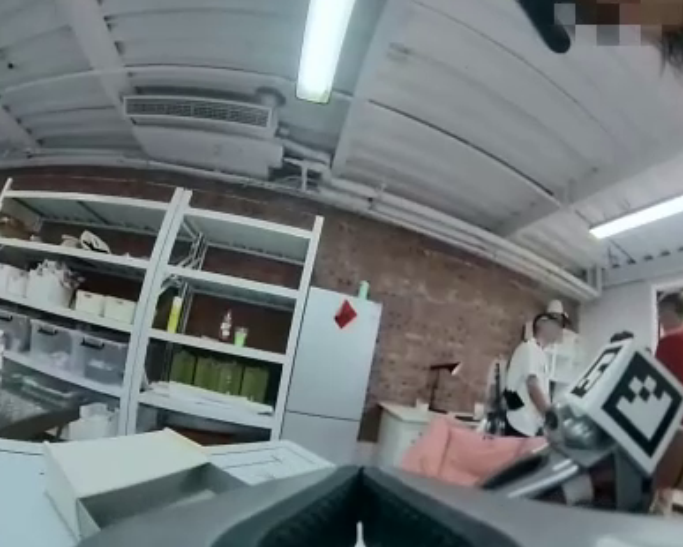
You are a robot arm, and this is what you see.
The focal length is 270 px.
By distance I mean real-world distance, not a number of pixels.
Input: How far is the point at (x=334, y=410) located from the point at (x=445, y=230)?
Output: 2.05 m
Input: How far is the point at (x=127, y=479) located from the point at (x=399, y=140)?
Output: 2.59 m
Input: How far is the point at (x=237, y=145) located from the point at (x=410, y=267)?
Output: 1.97 m
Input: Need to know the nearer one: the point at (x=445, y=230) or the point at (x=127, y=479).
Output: the point at (x=127, y=479)
